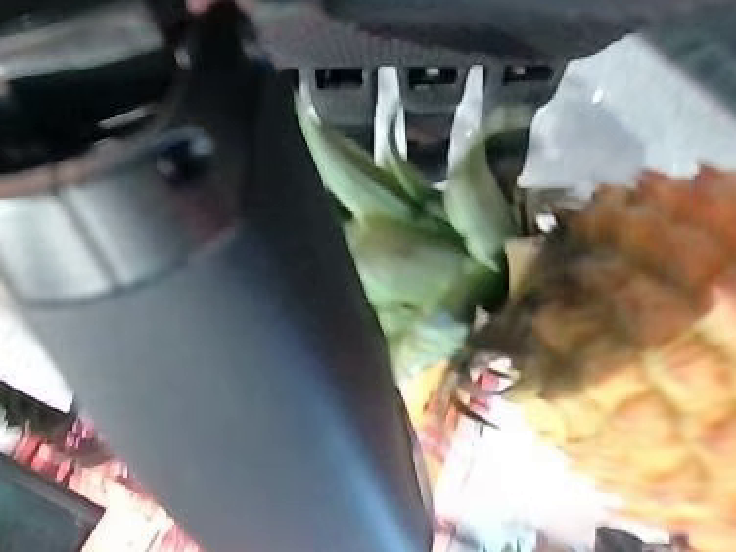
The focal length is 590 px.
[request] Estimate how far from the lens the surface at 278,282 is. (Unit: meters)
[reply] 0.06 m.
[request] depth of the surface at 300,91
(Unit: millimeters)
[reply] 119 mm.
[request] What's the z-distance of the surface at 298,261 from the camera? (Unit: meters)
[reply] 0.07 m.
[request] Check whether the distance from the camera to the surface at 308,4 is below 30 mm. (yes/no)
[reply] No.
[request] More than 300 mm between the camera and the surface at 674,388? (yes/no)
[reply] No.
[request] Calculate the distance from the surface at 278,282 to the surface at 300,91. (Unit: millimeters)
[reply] 67 mm.
